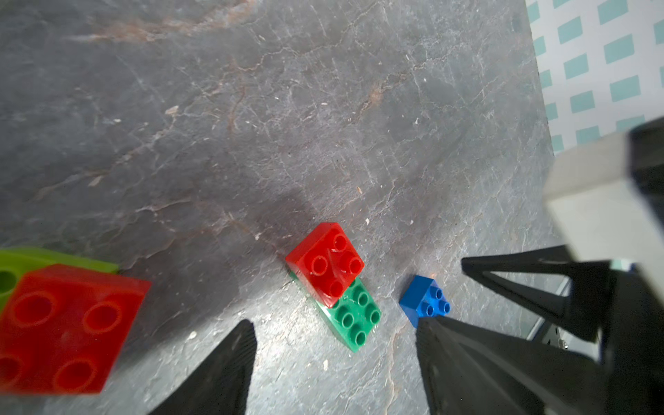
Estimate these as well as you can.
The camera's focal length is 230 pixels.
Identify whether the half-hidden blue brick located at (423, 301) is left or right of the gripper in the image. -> Right.
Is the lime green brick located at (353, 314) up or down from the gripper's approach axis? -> Down.
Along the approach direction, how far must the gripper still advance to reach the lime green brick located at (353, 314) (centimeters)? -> 4.3 cm.
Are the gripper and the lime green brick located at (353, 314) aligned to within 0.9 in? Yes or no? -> No.
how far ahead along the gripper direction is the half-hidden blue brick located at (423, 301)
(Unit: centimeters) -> 7.4 cm.
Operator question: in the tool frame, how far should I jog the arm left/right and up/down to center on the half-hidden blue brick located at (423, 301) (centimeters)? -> 7.4 cm right / 6.7 cm down.
